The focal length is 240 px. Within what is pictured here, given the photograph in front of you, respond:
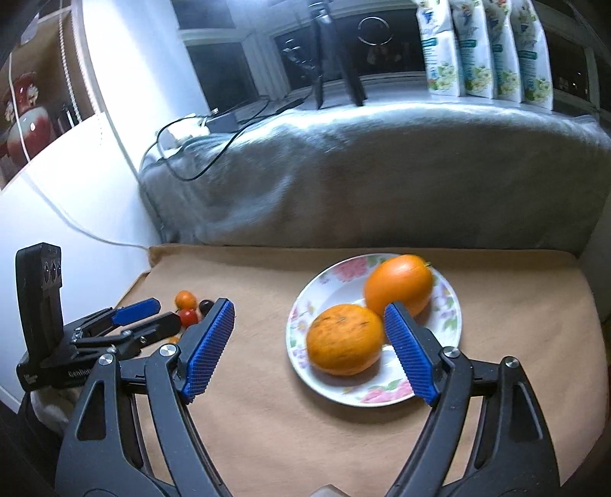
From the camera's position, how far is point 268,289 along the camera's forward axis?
1.076ft

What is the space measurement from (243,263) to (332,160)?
9.23 inches

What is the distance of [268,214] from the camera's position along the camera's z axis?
30.9 cm

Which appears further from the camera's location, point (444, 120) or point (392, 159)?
point (392, 159)

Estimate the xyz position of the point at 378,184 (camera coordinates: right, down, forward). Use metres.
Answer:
(0.077, -0.061, 0.240)

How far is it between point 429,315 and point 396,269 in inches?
2.65

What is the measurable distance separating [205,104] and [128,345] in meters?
0.693

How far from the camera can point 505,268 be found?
215 millimetres

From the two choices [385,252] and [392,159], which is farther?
[385,252]

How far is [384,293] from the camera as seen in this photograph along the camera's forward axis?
0.206 m

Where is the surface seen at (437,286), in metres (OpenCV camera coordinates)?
(0.141, 0.048, 0.222)

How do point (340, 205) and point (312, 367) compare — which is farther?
point (340, 205)

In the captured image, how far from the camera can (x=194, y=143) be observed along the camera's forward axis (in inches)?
11.89

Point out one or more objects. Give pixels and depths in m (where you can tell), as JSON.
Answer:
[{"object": "dark window", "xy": [225, 73]}, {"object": "rumpled grey blanket", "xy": [382, 172], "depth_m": 0.230}, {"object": "tan cloth", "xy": [344, 440], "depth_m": 0.155}]

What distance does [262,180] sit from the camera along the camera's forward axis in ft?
0.963

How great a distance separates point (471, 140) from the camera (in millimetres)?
172

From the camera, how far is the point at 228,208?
34.1 cm

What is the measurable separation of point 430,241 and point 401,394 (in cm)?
18.7
